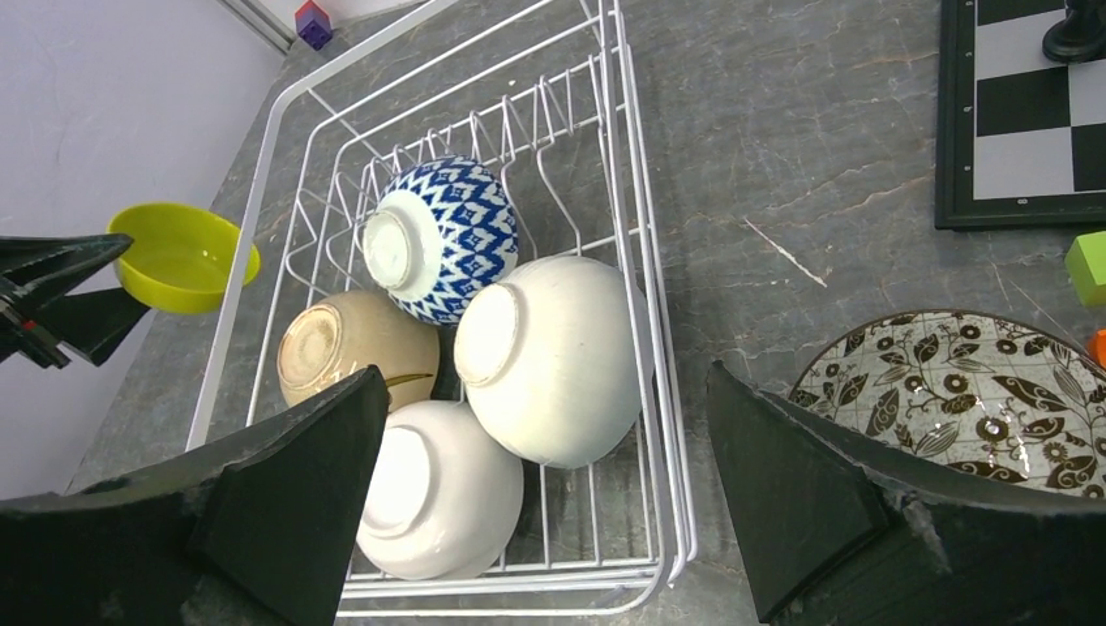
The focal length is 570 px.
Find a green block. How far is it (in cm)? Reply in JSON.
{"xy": [1084, 260], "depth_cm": 23.8}
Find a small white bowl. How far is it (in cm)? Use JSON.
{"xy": [543, 346], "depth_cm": 26.6}
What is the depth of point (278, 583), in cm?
9.0
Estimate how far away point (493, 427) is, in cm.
29.0
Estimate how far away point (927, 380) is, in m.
0.249
